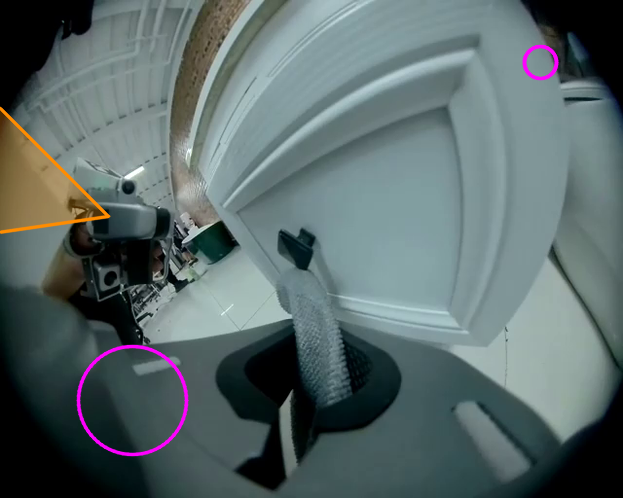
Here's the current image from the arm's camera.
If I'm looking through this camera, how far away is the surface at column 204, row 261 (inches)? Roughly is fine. 88
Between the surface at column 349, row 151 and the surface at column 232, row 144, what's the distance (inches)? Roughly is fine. 4
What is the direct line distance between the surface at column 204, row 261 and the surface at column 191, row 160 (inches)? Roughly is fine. 88
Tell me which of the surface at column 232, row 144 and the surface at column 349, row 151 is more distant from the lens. surface at column 232, row 144
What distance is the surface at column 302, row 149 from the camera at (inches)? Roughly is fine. 3
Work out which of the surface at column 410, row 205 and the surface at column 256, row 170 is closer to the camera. surface at column 410, row 205
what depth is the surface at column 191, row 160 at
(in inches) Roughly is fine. 21
